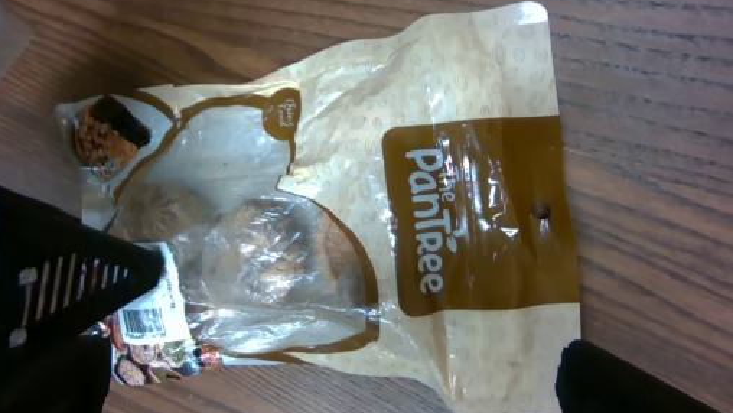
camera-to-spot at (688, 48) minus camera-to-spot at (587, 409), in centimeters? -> about 7.5 centimetres
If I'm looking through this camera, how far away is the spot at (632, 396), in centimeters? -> about 7.6 centimetres
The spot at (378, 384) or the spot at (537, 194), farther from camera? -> the spot at (378, 384)
